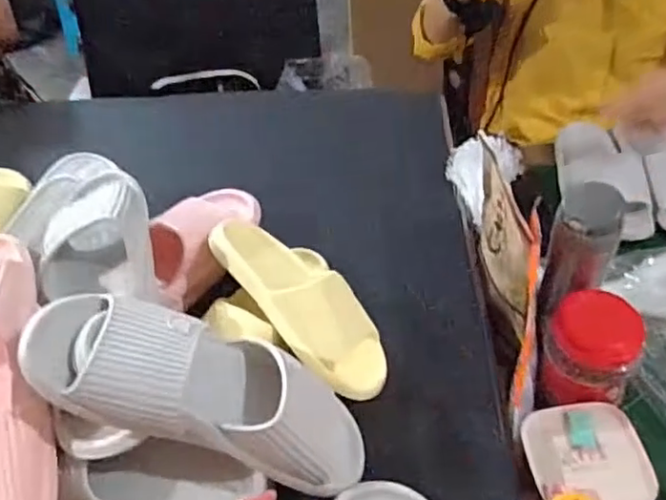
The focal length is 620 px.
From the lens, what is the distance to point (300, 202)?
111.5cm

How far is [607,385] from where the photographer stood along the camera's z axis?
26.56 inches

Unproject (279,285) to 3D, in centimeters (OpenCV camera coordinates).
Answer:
(-5.5, 3.7, 63.9)

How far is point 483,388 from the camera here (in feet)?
2.075

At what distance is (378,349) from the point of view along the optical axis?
0.651 meters

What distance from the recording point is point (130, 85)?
1.301m

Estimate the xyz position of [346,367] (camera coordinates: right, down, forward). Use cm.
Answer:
(1.3, 11.6, 61.1)

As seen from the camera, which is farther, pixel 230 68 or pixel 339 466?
pixel 230 68

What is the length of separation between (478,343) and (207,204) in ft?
1.168

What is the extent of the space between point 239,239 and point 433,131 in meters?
0.422

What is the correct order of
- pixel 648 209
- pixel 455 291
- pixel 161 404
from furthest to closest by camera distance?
pixel 648 209 → pixel 455 291 → pixel 161 404

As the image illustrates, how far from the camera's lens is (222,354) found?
0.556 meters

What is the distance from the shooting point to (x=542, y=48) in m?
1.076

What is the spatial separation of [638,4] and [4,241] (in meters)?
0.974

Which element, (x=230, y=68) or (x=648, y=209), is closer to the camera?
(x=648, y=209)

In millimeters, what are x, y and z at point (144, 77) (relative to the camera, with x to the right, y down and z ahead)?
(-393, -358, 1298)

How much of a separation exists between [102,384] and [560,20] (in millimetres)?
926

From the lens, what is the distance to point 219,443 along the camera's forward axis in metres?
0.503

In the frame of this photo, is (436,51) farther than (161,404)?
Yes

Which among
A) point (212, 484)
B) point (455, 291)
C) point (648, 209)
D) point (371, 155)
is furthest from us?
point (371, 155)

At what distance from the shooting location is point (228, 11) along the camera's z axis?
4.067 ft

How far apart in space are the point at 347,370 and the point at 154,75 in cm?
92.0

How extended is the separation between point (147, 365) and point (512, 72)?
903mm
